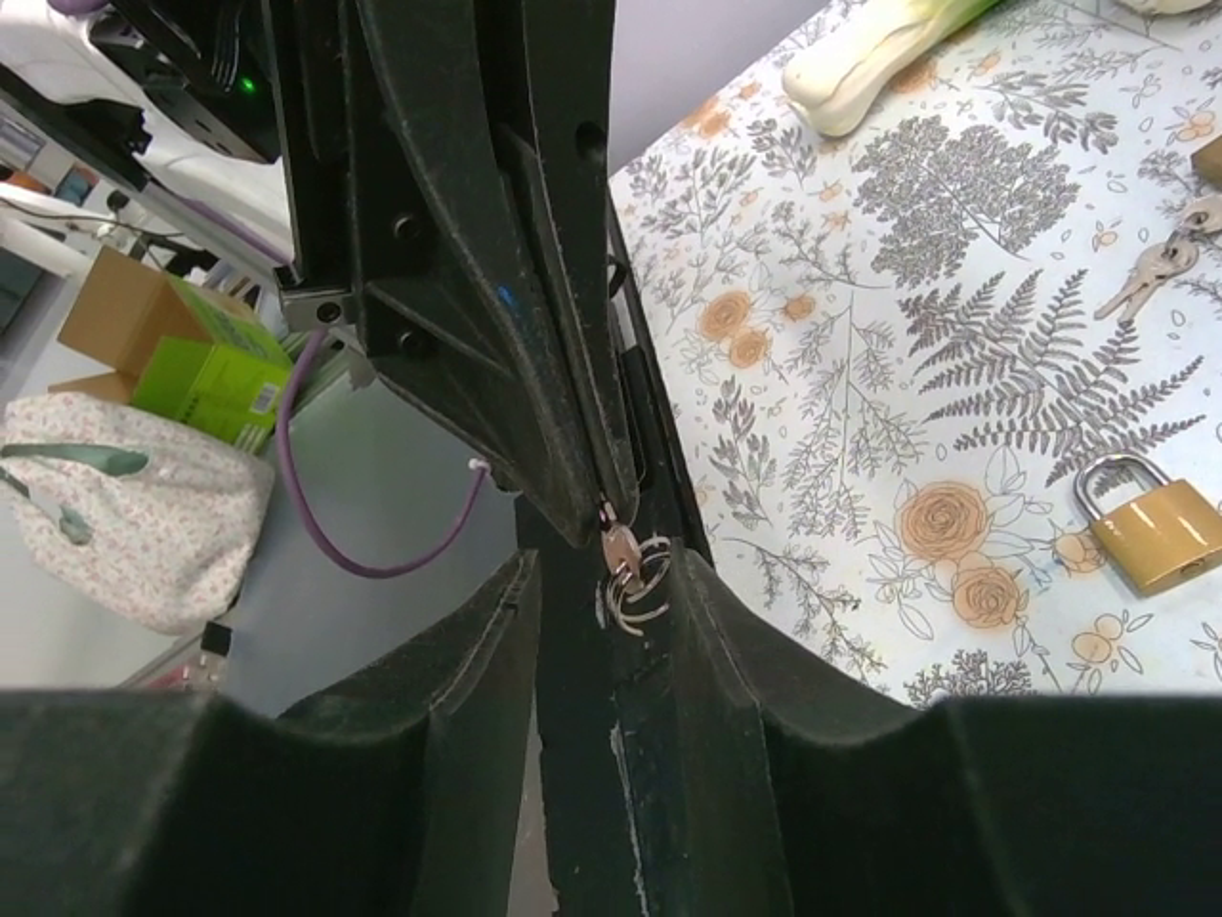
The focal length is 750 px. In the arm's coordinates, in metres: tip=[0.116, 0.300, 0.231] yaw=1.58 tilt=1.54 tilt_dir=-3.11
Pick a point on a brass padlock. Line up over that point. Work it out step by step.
Brass padlock: pixel (1165, 535)
Spot straight below the gripper: (604, 563)
Error right in the picture ≈ 0.103 m
Error up in the picture ≈ 0.070 m
Picture right, in the arm's axes = (cos(yaw), sin(yaw)) = (cos(1.58), sin(1.58)) = (-0.009, 1.000)
Picture up, in the arm's axes = (-sin(yaw), cos(yaw)) = (-1.000, -0.009)
Move = error right · picture right + error up · picture up = 0.103 · (-0.009, 1.000) + 0.070 · (-1.000, -0.009) = (-0.071, 0.102) m
Target = tip + move = (0.116, 0.300) + (-0.071, 0.102) = (0.045, 0.402) m
Distance to move = √((-0.071)² + 0.102²) = 0.124 m
Lined up before the move (within 0.02 m)? 0.124 ≥ 0.02, so no
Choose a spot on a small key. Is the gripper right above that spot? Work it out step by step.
Small key: pixel (1169, 258)
Spot straight below the gripper: (604, 563)
Error right in the picture ≈ 0.154 m
Error up in the picture ≈ 0.199 m
Picture right, in the arm's axes = (cos(yaw), sin(yaw)) = (cos(1.58), sin(1.58)) = (-0.009, 1.000)
Picture up, in the arm's axes = (-sin(yaw), cos(yaw)) = (-1.000, -0.009)
Move = error right · picture right + error up · picture up = 0.154 · (-0.009, 1.000) + 0.199 · (-1.000, -0.009) = (-0.200, 0.152) m
Target = tip + move = (0.116, 0.300) + (-0.200, 0.152) = (-0.084, 0.452) m
Distance to move = √((-0.200)² + 0.152²) = 0.251 m
Lined up (within 0.02 m)? 0.251 ≥ 0.02, so no
